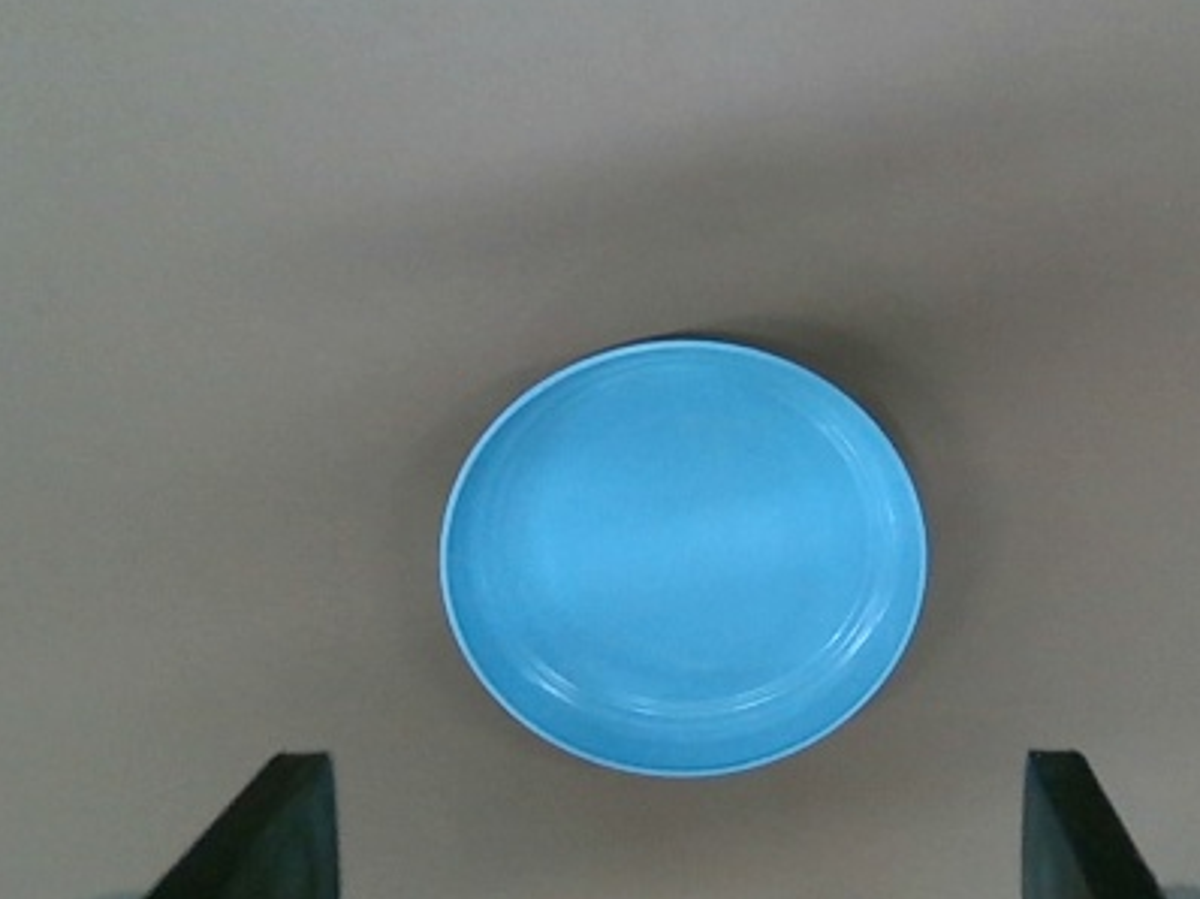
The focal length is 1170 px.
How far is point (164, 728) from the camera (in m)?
0.511
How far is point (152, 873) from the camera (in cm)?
53.0
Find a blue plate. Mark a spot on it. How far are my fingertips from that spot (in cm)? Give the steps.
Where the fingertips would meet: at (683, 777), depth ≈ 16.4 cm
Blue plate: at (682, 547), depth ≈ 49.2 cm
Ahead = object depth − fingertip depth = 49.2 − 16.4 = 32.8 cm
Right of the fingertips ≈ -2.1 cm
Down from the fingertips ≈ 2.7 cm
Distance = √(ahead² + right² + down²) = √(32.8² + (-2.1)² + 2.7²) = 33.0 cm
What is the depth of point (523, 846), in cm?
53.7
